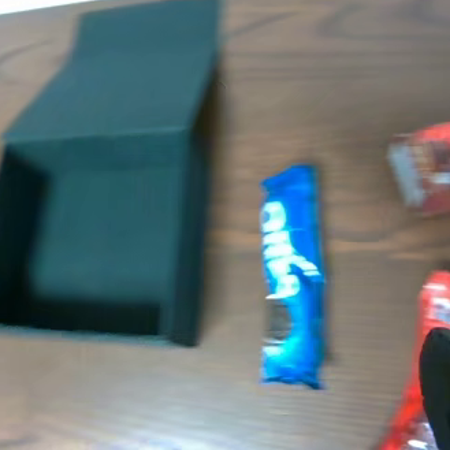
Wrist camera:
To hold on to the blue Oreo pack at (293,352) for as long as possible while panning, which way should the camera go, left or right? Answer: right
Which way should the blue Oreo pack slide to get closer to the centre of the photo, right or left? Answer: left
